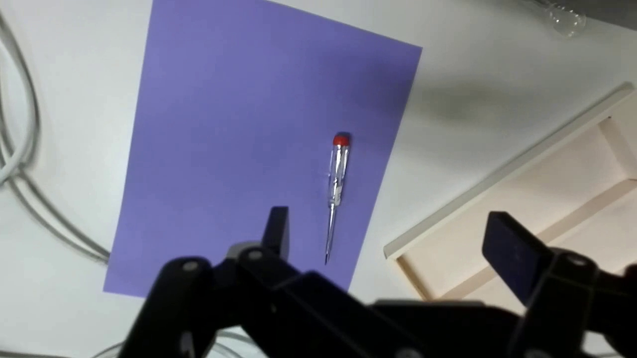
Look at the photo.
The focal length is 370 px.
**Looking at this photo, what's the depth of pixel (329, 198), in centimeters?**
38.7 centimeters.

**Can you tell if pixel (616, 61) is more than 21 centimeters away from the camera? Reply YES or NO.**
YES.

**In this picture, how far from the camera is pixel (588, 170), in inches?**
15.1 inches.

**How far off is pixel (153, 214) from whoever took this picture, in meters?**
0.389 meters.

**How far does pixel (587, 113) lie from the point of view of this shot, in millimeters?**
367 millimeters.

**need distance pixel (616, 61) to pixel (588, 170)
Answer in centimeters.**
11.0 centimeters.

